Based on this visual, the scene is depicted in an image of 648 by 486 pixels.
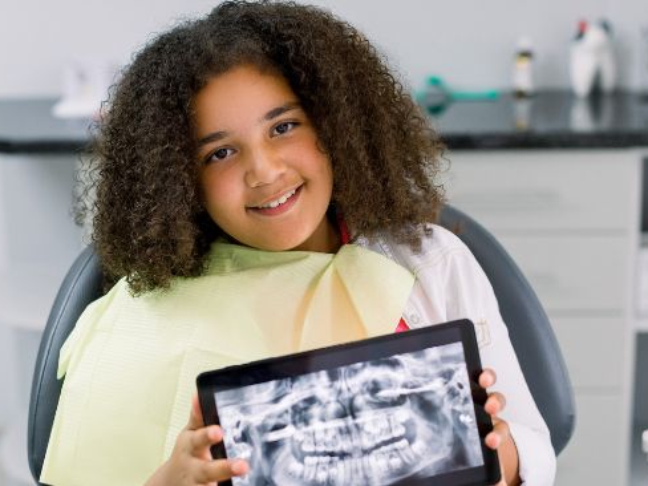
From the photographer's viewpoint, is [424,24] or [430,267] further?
[424,24]

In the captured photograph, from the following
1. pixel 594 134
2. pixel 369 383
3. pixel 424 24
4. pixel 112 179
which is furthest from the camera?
pixel 424 24

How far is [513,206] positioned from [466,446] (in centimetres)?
144

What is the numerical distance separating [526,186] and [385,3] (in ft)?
2.14

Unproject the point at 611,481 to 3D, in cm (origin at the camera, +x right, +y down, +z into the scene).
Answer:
(63, 52, 273)

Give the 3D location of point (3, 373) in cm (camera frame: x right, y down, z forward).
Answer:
(-85, 35, 321)

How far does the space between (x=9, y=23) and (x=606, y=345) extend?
1.61m

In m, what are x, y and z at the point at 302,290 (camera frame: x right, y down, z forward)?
(-0.03, 0.06, 1.44)

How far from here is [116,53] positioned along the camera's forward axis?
3015 mm

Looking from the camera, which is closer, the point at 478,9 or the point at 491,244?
the point at 491,244

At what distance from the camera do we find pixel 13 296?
9.01ft

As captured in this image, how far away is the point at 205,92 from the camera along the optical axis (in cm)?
136

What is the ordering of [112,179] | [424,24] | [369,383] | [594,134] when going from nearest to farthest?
[369,383], [112,179], [594,134], [424,24]

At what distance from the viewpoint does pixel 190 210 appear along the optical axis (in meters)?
1.38

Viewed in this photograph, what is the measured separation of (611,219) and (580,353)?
0.30 meters

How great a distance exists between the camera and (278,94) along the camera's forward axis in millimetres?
1383

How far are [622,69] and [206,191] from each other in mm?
1902

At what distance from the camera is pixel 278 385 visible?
1.17 m

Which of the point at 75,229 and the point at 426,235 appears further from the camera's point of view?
the point at 75,229

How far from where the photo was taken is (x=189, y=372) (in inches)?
53.1

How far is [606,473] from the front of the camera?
2741mm

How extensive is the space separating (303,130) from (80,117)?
149 cm

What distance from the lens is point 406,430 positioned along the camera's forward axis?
1220 millimetres
